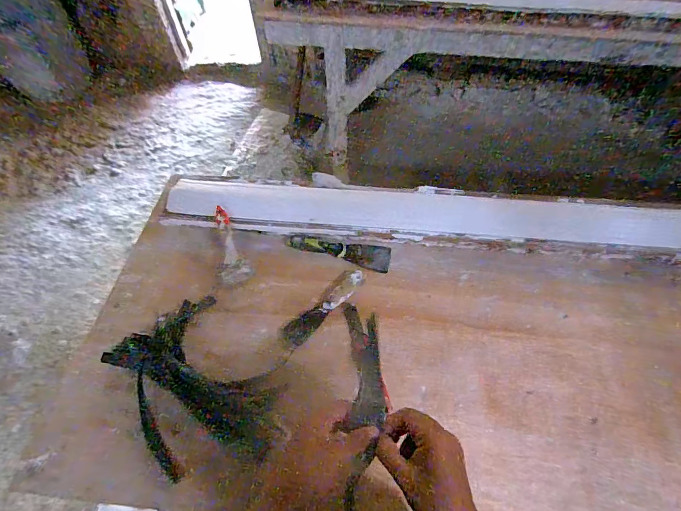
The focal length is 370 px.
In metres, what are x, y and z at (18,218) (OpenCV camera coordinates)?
(-1.462, -0.171, 1.662)

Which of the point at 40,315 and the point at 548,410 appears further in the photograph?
the point at 40,315

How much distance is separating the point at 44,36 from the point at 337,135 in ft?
6.276

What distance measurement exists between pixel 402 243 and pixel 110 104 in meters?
2.310

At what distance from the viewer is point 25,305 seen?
1.518 metres

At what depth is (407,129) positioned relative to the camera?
1.484 metres

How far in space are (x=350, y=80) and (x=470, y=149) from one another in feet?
1.730

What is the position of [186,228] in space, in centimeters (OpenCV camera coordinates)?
(-29.3, -5.1, 69.5)

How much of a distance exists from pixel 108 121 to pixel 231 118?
70.1cm

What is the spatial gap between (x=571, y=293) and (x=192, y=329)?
65.2 cm

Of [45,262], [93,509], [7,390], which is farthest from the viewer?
[45,262]

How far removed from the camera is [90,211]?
6.034 ft

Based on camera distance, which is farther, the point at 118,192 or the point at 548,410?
the point at 118,192

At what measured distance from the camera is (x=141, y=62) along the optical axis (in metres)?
2.310

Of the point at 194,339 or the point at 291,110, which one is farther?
the point at 291,110

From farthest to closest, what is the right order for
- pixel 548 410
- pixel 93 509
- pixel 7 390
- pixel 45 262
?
pixel 45 262 → pixel 7 390 → pixel 93 509 → pixel 548 410

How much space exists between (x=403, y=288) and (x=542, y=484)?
0.337 meters

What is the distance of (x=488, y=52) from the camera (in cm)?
124.9

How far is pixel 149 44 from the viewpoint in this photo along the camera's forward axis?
227.1 centimetres

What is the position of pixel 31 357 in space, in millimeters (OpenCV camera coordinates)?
(-1218, 401, 1447)

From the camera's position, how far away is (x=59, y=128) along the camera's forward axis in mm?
2072

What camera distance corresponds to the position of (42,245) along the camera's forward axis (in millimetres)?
1618

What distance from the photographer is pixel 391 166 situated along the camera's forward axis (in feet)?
5.170
